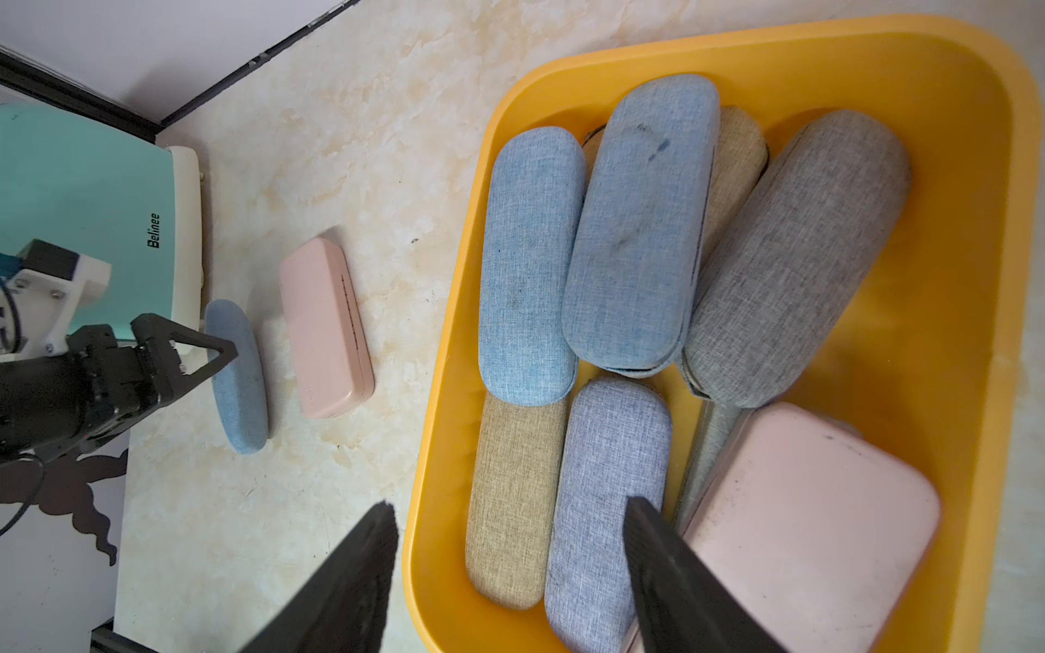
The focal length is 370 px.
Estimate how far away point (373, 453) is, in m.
0.349
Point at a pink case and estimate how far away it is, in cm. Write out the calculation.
Location: (324, 327)
Edge pixels: (310, 241), (341, 413)
Size in pixels = sqrt((341 - 310)^2 + (413 - 241)^2) = 175 px
Actual size: about 17.0 cm
Distance = focal length * actual size / size in pixels = 370 * 17.0 / 175 = 35.9 cm
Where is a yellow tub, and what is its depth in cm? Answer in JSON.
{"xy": [916, 365], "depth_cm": 17.3}
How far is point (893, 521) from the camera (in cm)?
15.0
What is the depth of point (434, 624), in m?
0.226
